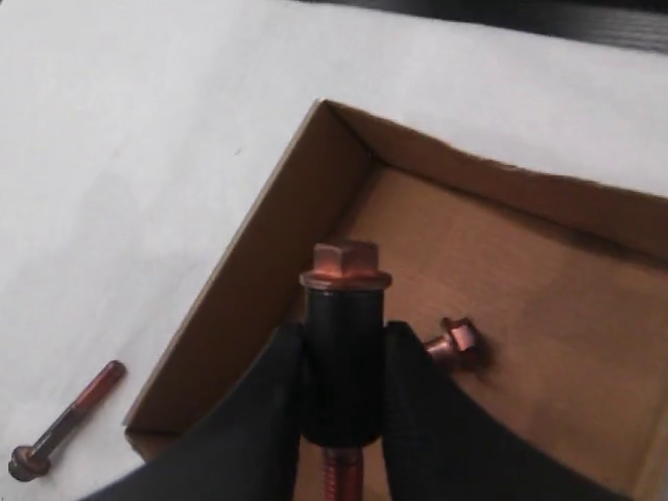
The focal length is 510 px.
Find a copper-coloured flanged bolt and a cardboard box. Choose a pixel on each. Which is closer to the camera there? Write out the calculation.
Copper-coloured flanged bolt: pixel (344, 265), depth ≈ 10.5 cm
Cardboard box: pixel (553, 261), depth ≈ 18.7 cm
Comparison: 10.5 < 18.7
Closer: copper-coloured flanged bolt
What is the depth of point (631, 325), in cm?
16.9
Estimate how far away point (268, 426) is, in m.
0.078
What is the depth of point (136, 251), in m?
0.291
